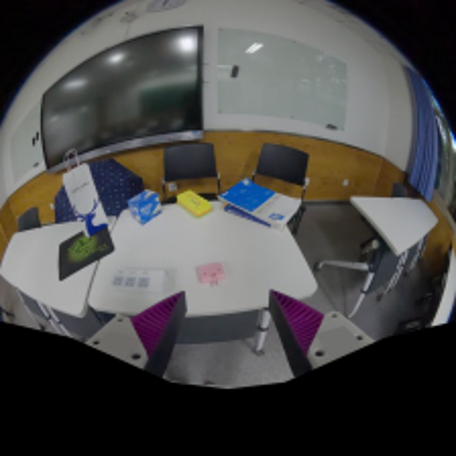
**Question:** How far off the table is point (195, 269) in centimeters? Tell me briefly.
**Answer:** Measured up from the table, point (195, 269) is at 0.0 centimeters.

